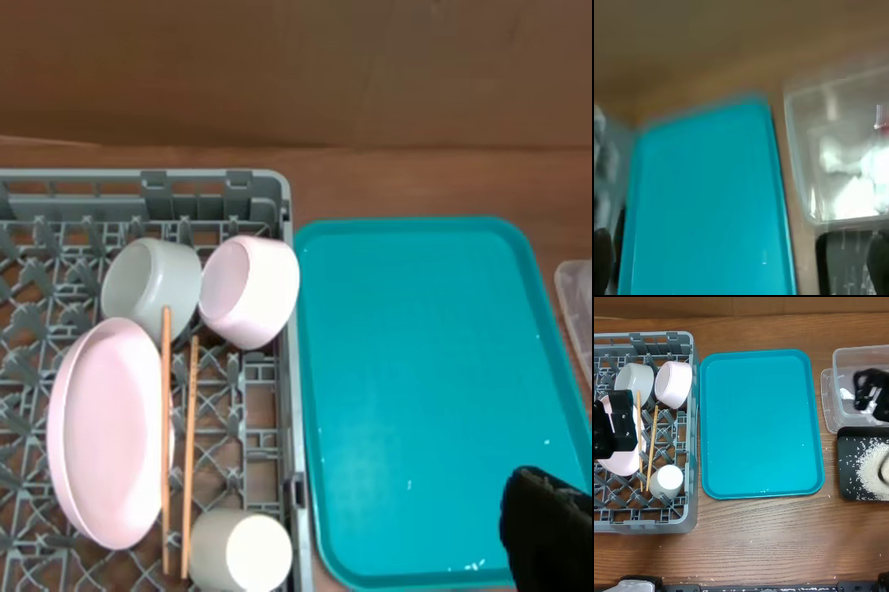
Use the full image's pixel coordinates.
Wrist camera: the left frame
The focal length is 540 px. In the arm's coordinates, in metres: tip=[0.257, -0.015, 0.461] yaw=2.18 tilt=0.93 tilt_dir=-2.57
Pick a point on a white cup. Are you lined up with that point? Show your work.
White cup: at (242, 553)
Going straight down, the gripper lands at: (221, 552)
Offset right in the picture ≈ 0.016 m
Offset up in the picture ≈ 0.000 m
Picture right, in the arm's axes = (cos(yaw), sin(yaw)) = (cos(2.18), sin(2.18)) = (-0.572, 0.820)
Picture up, in the arm's axes = (-sin(yaw), cos(yaw)) = (-0.820, -0.572)
Move = offset right × picture right + offset up × picture up = 0.016 × (-0.572, 0.820) + 0.000 × (-0.820, -0.572) = (-0.009, 0.013) m
Goal = tip + move = (0.257, -0.015) + (-0.009, 0.013) = (0.248, -0.002) m
Length of the move = √((-0.009)² + 0.013²) = 0.016 m
Lined up (within 0.02 m)? 0.016 < 0.02, so yes
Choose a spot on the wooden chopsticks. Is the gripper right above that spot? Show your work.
Wooden chopsticks: at (189, 436)
Going straight down, the gripper lands at: (221, 552)
Offset right in the picture ≈ -0.033 m
Offset up in the picture ≈ 0.105 m
Picture right, in the arm's axes = (cos(yaw), sin(yaw)) = (cos(2.18), sin(2.18)) = (-0.572, 0.820)
Picture up, in the arm's axes = (-sin(yaw), cos(yaw)) = (-0.820, -0.572)
Move = offset right × picture right + offset up × picture up = -0.033 × (-0.572, 0.820) + 0.105 × (-0.820, -0.572) = (-0.067, -0.087) m
Goal = tip + move = (0.257, -0.015) + (-0.067, -0.087) = (0.190, -0.102) m
Length of the move = √((-0.067)² + (-0.087)²) = 0.110 m
Lined up (within 0.02 m)? 0.110 ≥ 0.02, so no
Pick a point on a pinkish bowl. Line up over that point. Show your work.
Pinkish bowl: at (250, 290)
Going straight down, the gripper lands at: (221, 552)
Offset right in the picture ≈ 0.020 m
Offset up in the picture ≈ 0.220 m
Picture right, in the arm's axes = (cos(yaw), sin(yaw)) = (cos(2.18), sin(2.18)) = (-0.572, 0.820)
Picture up, in the arm's axes = (-sin(yaw), cos(yaw)) = (-0.820, -0.572)
Move = offset right × picture right + offset up × picture up = 0.020 × (-0.572, 0.820) + 0.220 × (-0.820, -0.572) = (-0.192, -0.109) m
Goal = tip + move = (0.257, -0.015) + (-0.192, -0.109) = (0.065, -0.124) m
Length of the move = √((-0.192)² + (-0.109)²) = 0.221 m
Already lined up (within 0.02 m)? 0.221 ≥ 0.02, so no
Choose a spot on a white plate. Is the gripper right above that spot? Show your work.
White plate: at (112, 431)
Going straight down, the gripper lands at: (221, 552)
Offset right in the picture ≈ -0.095 m
Offset up in the picture ≈ 0.092 m
Picture right, in the arm's axes = (cos(yaw), sin(yaw)) = (cos(2.18), sin(2.18)) = (-0.572, 0.820)
Picture up, in the arm's axes = (-sin(yaw), cos(yaw)) = (-0.820, -0.572)
Move = offset right × picture right + offset up × picture up = -0.095 × (-0.572, 0.820) + 0.092 × (-0.820, -0.572) = (-0.021, -0.131) m
Goal = tip + move = (0.257, -0.015) + (-0.021, -0.131) = (0.236, -0.146) m
Length of the move = √((-0.021)² + (-0.131)²) = 0.133 m
Lined up (within 0.02 m)? 0.133 ≥ 0.02, so no
